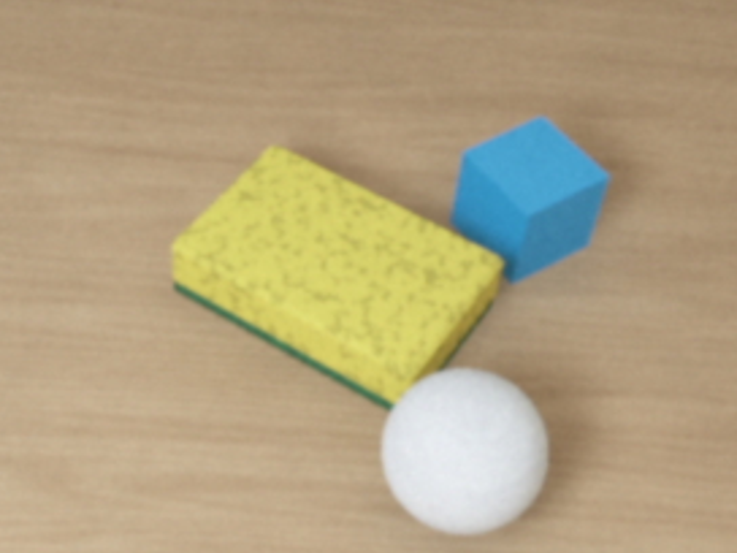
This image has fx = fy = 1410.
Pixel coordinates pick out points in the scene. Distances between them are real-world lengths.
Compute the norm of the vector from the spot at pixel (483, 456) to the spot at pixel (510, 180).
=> About 5.5 in
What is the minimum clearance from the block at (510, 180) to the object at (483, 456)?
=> About 3.0 in
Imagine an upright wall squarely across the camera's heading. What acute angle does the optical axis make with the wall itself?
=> About 41°
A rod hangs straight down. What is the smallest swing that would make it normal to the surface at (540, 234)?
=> About 90°
